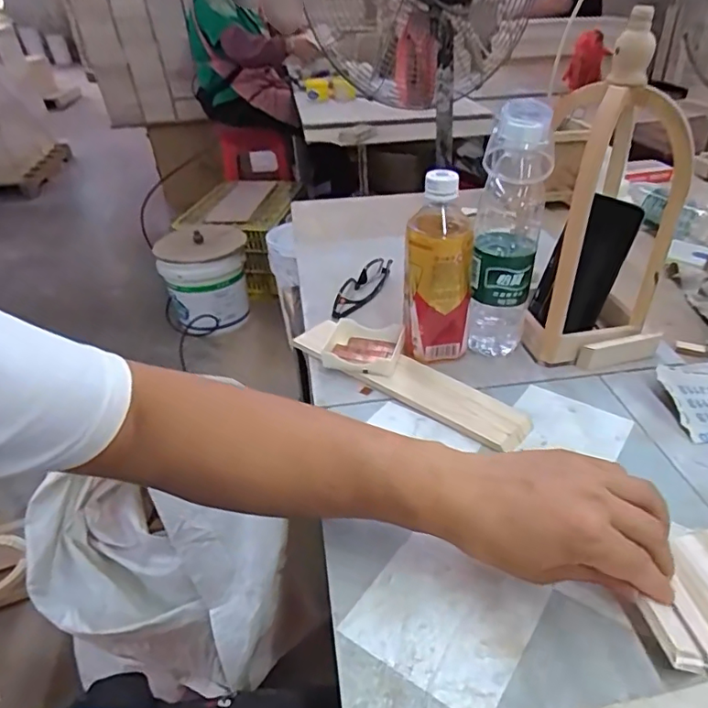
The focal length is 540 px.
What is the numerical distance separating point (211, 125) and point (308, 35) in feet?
2.046

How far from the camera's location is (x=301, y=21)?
7.290 ft

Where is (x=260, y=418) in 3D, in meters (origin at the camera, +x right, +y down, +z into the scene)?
(-0.062, 0.045, 0.370)

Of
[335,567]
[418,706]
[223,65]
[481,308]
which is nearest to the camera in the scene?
[418,706]

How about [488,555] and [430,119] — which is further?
[430,119]

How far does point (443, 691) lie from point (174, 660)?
583 mm

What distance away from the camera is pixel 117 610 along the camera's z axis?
2.358 ft

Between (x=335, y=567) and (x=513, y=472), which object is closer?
(x=513, y=472)

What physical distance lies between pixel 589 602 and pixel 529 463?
4.10 inches

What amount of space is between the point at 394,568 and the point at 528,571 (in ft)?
0.321

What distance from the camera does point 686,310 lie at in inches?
26.30

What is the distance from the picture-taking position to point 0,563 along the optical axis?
3.855 feet

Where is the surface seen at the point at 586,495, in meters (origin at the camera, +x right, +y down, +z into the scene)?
(0.138, 0.084, 0.301)

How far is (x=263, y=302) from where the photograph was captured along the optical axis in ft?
6.955

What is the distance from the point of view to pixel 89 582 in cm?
72.6

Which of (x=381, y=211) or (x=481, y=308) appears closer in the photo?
(x=481, y=308)

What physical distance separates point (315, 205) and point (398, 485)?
79.1 cm

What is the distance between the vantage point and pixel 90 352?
1.205ft

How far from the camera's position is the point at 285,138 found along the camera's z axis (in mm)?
2631

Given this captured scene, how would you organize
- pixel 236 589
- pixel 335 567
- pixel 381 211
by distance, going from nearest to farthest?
1. pixel 335 567
2. pixel 236 589
3. pixel 381 211

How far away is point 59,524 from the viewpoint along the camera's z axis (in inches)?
28.85

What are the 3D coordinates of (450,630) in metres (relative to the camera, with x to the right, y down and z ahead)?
(0.061, 0.176, 0.326)

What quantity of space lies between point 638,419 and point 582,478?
21.3 cm
